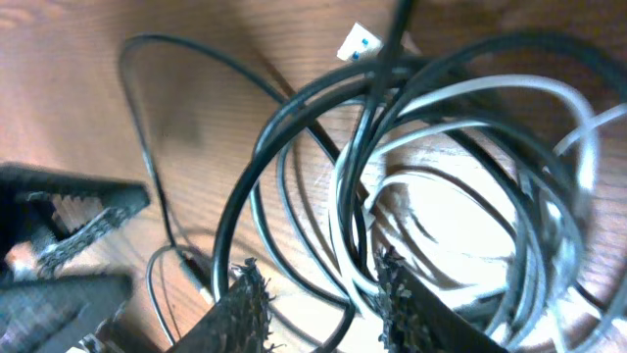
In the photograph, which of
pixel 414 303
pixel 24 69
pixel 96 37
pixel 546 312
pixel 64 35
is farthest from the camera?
pixel 24 69

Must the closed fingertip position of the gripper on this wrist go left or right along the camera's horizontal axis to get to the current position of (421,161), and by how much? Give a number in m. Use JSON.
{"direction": "right", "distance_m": 0.048}

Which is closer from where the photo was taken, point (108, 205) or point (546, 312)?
point (546, 312)

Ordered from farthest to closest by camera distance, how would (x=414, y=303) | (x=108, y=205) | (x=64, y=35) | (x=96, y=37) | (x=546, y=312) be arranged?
1. (x=64, y=35)
2. (x=96, y=37)
3. (x=108, y=205)
4. (x=546, y=312)
5. (x=414, y=303)

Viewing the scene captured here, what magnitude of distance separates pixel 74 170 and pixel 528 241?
17.20 inches

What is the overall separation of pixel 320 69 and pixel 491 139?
0.261ft

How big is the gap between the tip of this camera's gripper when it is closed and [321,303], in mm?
111

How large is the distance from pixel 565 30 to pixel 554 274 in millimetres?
85

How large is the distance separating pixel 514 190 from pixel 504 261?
0.032 metres

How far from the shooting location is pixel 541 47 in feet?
0.338

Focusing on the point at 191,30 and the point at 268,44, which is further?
the point at 191,30

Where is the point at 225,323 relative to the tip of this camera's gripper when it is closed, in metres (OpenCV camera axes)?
(-0.018, -0.003, -0.028)

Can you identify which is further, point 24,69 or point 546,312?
point 24,69

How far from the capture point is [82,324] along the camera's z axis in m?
0.118

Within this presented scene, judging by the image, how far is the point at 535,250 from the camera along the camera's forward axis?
117mm

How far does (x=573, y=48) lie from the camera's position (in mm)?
99

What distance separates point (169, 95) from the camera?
223 millimetres

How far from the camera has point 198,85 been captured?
203 mm

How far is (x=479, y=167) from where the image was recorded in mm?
123

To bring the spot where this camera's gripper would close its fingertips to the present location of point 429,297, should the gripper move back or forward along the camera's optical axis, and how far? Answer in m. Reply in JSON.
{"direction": "back", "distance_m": 0.028}

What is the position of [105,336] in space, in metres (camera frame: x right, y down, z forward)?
(-0.274, 0.215, 0.420)

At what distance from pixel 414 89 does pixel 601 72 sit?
0.055 m

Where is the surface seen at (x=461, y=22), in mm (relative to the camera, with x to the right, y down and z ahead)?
(54, -55, 113)

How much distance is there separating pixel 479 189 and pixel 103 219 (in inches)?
8.09

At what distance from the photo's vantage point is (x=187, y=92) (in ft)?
0.693

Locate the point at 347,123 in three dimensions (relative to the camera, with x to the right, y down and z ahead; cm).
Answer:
(1.7, -2.5, 15.1)

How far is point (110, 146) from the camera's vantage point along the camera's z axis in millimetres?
298
